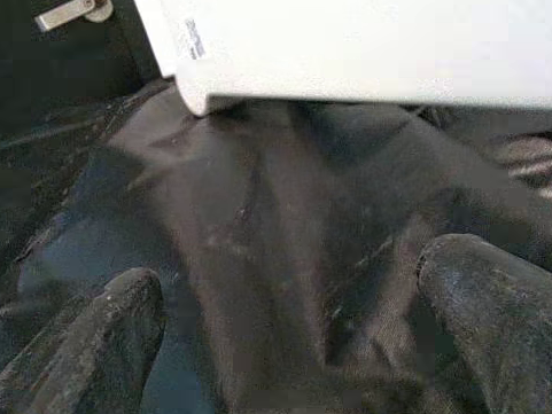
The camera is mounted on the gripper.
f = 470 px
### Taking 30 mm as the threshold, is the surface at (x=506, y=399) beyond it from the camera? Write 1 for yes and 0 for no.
1

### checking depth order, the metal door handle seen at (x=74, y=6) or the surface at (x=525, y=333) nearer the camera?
the surface at (x=525, y=333)

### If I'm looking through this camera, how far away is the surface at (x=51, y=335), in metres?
0.07 m

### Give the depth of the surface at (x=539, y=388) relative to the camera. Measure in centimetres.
7 cm

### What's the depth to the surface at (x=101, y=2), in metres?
0.72 m

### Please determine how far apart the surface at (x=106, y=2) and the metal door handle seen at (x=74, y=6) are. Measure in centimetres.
5 cm

